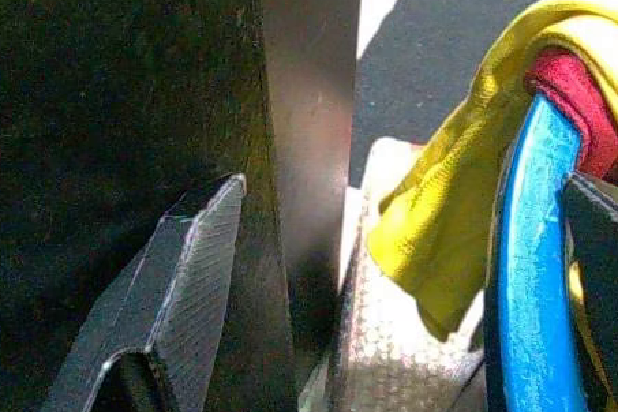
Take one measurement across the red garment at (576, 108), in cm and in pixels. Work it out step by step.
Physical size ≈ 3.1 cm
Edges: (542, 53), (614, 167)
Apparent size = √((614 - 542)² + (167 - 53)²) = 135 px
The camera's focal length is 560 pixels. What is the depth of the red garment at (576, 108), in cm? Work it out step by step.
Distance = focal length · physical size / apparent size = 560 · 3.1 / 135 = 12.9 cm
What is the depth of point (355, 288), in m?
0.49
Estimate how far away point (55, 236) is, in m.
0.09
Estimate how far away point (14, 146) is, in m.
0.07
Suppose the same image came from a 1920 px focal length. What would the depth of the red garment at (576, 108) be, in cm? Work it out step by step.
Distance = focal length · physical size / apparent size = 1920 · 3.1 / 135 = 44.1 cm
